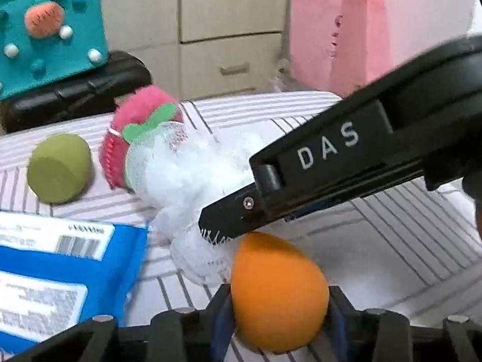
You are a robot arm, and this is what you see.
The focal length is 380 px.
### If the orange teardrop sponge slid steadily rightward across the picture while the white puff stayed put, would their side-to-side gap shrink at first?
(a) yes (b) no
(b)

### On the horizontal interval spanning the centers of the orange teardrop sponge and the white puff, which end, right or left, is the white puff at?
(a) right (b) left
(b)

### If you convert top-origin pixel y to y-up coordinates using y' = height - y, which has the larger y', the orange teardrop sponge or the white puff?
(a) the white puff (b) the orange teardrop sponge
(a)

### Does a band rising from the image's bottom edge touch the white puff before it touches the orange teardrop sponge?
(a) yes (b) no
(b)

